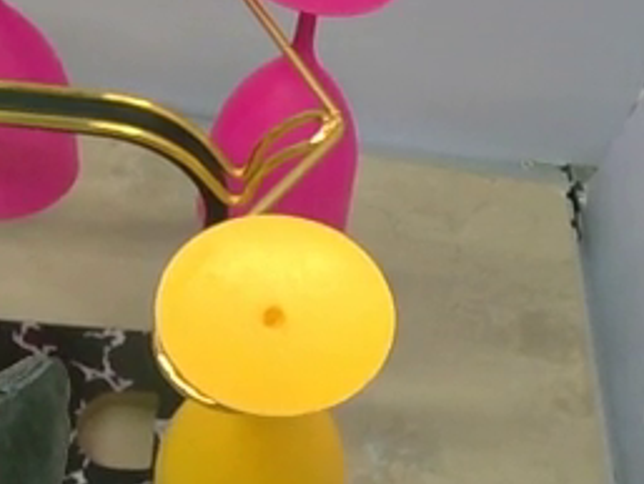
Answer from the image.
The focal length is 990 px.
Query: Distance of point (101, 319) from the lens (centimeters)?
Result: 64.3 cm
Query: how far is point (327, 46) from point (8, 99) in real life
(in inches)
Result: 15.8 in
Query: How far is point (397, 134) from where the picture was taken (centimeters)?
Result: 80.1 cm
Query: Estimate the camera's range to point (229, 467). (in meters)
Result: 0.353 m
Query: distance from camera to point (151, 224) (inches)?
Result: 27.5 in
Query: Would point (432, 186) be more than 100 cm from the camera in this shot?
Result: nope
